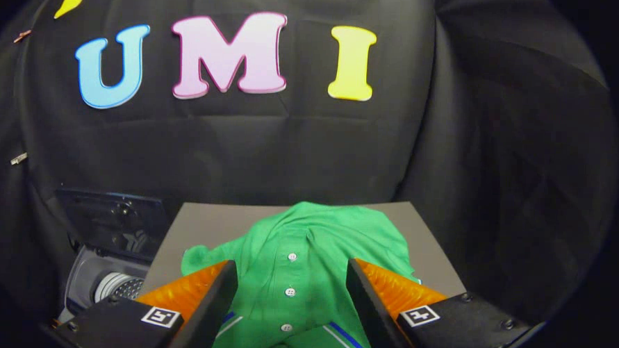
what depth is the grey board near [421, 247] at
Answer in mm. approximately 271 mm
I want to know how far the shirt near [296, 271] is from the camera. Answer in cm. approximately 19.9 cm
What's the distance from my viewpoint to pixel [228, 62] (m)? approximately 0.579 m
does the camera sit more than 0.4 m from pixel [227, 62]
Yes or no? yes
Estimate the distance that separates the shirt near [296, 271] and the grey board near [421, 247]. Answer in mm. approximately 180 mm
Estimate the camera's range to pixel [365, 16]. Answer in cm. approximately 58.4 cm
